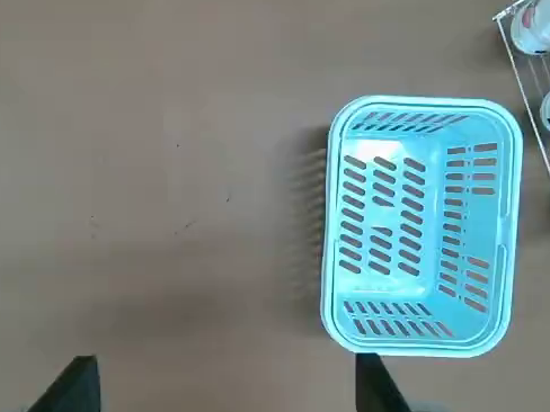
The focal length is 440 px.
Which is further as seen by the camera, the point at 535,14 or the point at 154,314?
the point at 154,314

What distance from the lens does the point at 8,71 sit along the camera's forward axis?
1.897ft

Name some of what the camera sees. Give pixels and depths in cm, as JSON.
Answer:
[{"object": "blue basket", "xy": [422, 224], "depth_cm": 61.3}]

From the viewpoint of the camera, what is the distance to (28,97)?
0.581 meters

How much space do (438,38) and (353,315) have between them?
1.277ft

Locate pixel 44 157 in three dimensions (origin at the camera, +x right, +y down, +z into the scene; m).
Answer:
(-0.319, -0.068, 0.587)

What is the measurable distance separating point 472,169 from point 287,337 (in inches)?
12.92

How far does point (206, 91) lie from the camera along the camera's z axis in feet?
1.942

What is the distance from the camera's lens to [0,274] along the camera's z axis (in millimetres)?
595

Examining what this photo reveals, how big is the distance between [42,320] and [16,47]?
381 millimetres

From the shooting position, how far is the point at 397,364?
0.627 meters

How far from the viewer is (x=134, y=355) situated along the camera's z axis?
61.0 centimetres

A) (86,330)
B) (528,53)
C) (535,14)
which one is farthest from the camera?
(86,330)

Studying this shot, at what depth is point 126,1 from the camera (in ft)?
1.902

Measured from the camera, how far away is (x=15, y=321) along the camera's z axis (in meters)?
0.600

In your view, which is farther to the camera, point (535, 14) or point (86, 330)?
point (86, 330)

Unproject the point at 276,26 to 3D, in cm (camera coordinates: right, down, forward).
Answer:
(0.2, -24.4, 59.0)

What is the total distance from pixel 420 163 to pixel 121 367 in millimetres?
509
